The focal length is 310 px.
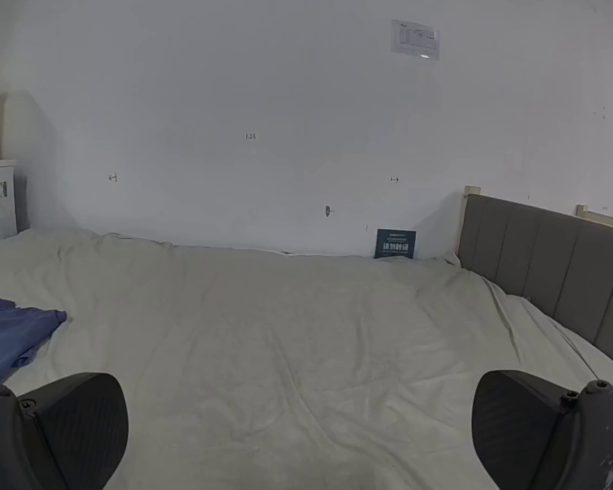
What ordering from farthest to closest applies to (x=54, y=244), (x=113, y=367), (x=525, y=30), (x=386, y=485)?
(x=525, y=30) > (x=54, y=244) > (x=113, y=367) > (x=386, y=485)

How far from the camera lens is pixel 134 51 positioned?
1.069 m

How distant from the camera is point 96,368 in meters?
0.423

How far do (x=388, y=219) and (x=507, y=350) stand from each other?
807mm

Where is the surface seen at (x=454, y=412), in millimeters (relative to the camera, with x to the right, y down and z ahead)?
(236, 273, 416)

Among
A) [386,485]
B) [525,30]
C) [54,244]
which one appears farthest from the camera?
[525,30]

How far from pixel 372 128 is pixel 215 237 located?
31.65 inches

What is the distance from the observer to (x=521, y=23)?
1.045 m

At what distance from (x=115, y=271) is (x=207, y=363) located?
0.537m

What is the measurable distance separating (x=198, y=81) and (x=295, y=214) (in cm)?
70.7

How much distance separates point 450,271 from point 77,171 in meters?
1.709

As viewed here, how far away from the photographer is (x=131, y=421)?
347 millimetres

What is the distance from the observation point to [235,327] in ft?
2.096

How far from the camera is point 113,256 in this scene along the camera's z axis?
3.084ft

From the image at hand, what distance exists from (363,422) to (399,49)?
52.40 inches

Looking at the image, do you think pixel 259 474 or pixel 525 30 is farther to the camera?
pixel 525 30

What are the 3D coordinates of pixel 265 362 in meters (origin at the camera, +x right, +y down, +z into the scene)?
(-0.074, 0.214, 0.535)

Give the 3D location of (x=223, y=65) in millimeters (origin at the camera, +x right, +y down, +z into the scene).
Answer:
(-347, -743, 1109)

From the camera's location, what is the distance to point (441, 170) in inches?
48.78

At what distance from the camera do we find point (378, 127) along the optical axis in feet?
3.907

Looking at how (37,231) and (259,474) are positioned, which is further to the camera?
(37,231)

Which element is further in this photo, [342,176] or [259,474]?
[342,176]

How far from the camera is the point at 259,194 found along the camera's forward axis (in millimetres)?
1247
